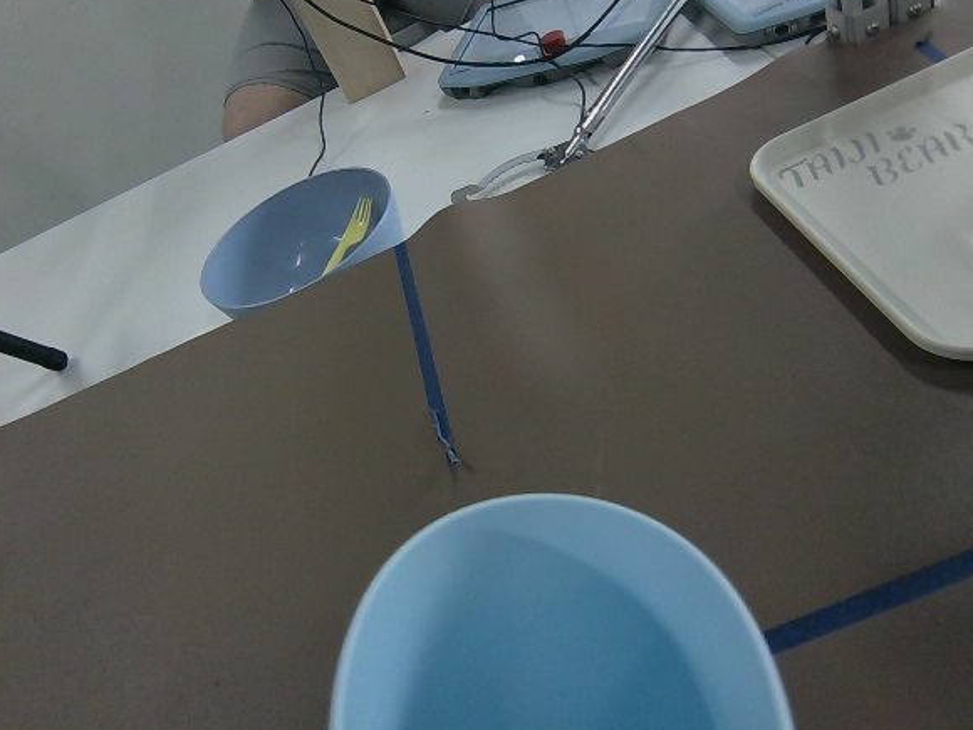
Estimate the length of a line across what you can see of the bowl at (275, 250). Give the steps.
Actual size ≈ 19.3 cm
Edges: (211, 301), (377, 173)
Apparent size = √((377 − 211)² + (301 − 173)²) = 210 px
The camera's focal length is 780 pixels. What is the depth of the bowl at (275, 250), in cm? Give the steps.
Distance from the camera = focal length × actual size / apparent size = 780 × 19.3 / 210 = 71.7 cm
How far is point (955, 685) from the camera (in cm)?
27.6
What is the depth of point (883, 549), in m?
0.317
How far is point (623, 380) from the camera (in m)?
0.433
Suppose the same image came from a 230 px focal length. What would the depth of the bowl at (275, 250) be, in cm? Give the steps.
Distance from the camera = focal length × actual size / apparent size = 230 × 19.3 / 210 = 21.1 cm
